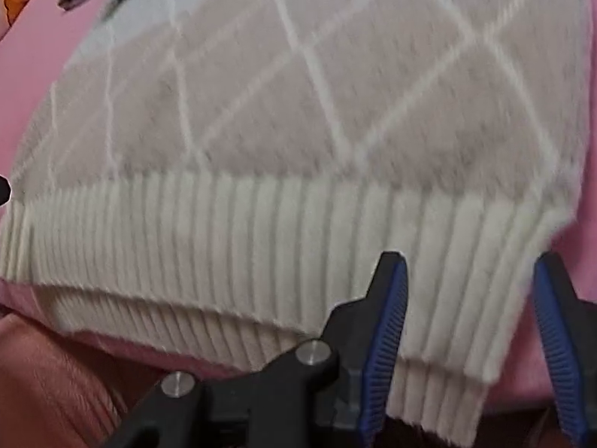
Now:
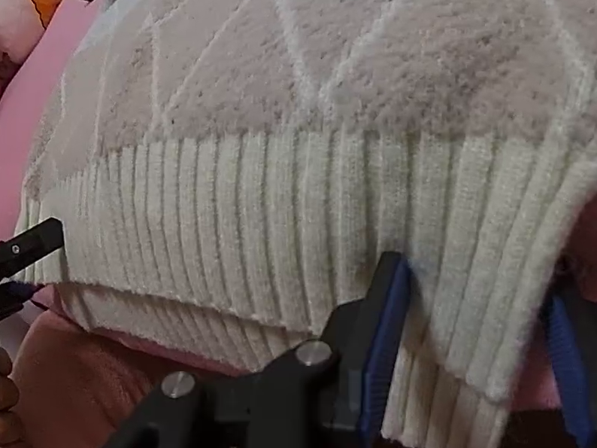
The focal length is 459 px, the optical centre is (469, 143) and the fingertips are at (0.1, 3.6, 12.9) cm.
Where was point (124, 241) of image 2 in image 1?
[143, 253]
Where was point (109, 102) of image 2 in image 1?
[132, 127]
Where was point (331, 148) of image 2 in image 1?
[362, 194]
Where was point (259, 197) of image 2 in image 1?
[295, 226]
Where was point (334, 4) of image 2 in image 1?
[364, 84]
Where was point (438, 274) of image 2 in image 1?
[437, 293]
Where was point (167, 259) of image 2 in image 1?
[192, 271]
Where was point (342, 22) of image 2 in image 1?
[371, 99]
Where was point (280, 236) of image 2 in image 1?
[311, 257]
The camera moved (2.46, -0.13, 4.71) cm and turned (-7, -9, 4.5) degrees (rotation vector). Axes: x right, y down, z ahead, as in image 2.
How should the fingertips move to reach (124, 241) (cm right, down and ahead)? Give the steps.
In image 1: (143, 253)
Lens distortion: too large to triangulate
Estimated depth ≈ 14.8 cm
Right of the camera ≈ -14.3 cm
Down from the camera ≈ 4.1 cm
Offset = (right, down, depth) - fingertips = (-14.3, 4.1, 14.8) - (0.1, 3.6, 12.9) = (-14.4, 0.5, 1.9) cm
Between the fingers? no
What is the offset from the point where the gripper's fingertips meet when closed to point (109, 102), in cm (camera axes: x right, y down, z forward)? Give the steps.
In image 1: (132, 127)
Lens distortion: too large to triangulate
Estimated depth ≈ 18.1 cm
Right of the camera ≈ -18.4 cm
Down from the camera ≈ -2.1 cm
Offset = (right, down, depth) - fingertips = (-18.4, -2.1, 18.1) - (0.1, 3.6, 12.9) = (-18.5, -5.7, 5.2) cm
Between the fingers? no
